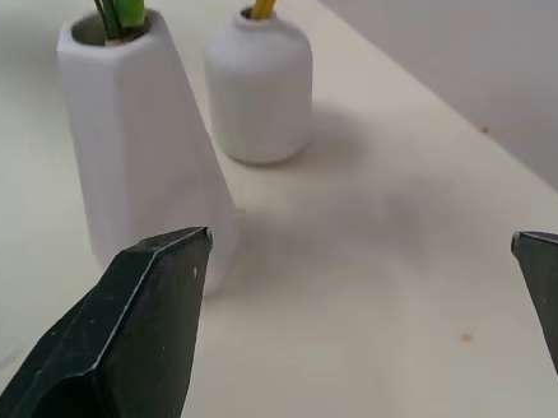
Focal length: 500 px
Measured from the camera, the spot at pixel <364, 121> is 16 inches away.
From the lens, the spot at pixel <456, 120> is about 16 inches away.
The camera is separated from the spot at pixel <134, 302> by 3 inches.
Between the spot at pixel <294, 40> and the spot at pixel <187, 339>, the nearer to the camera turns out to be the spot at pixel <187, 339>.
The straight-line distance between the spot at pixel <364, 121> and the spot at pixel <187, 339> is 13 inches.
